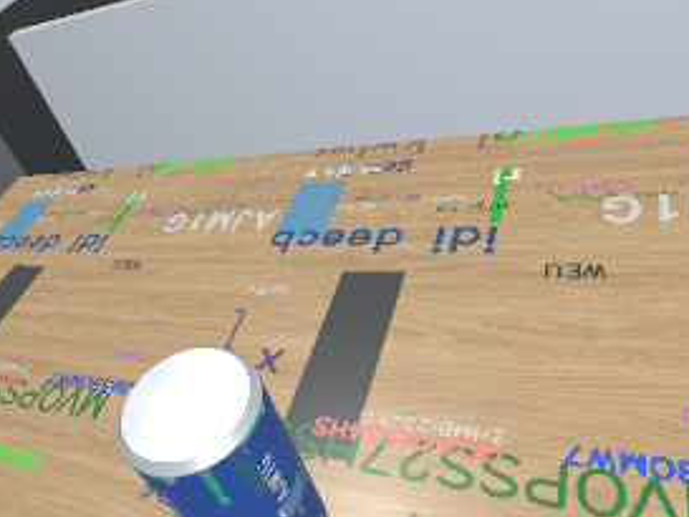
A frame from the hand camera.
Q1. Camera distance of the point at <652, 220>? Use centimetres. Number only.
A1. 43.7

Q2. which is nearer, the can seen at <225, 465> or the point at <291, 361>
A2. can seen at <225, 465>

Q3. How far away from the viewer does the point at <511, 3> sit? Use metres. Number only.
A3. 0.613

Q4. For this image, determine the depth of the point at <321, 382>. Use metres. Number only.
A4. 0.388

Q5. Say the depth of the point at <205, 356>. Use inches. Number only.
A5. 10.0

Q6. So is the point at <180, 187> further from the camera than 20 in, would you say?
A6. yes

